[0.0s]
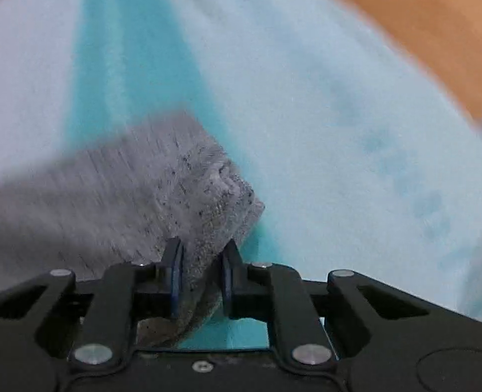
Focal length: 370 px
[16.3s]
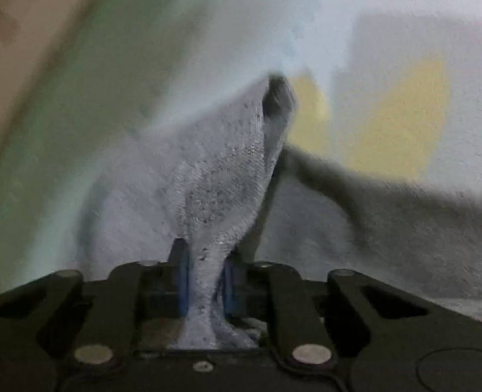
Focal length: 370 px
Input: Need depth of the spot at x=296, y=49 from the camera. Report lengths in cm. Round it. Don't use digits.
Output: twenty-eight centimetres
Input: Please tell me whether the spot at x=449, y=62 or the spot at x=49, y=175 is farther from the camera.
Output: the spot at x=49, y=175
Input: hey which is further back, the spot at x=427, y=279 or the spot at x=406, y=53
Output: the spot at x=406, y=53
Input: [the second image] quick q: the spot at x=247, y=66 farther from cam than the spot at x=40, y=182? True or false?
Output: false
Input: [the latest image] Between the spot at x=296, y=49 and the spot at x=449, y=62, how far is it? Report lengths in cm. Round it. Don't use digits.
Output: thirteen centimetres
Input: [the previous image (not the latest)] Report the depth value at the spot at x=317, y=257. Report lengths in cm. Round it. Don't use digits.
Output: twenty-two centimetres
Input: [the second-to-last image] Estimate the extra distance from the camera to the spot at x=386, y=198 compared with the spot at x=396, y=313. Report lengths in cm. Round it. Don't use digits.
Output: seventeen centimetres
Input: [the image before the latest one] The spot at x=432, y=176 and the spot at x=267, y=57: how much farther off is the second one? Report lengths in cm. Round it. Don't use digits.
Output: eight centimetres
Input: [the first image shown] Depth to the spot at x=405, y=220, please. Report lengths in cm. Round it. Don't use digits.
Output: twenty-four centimetres
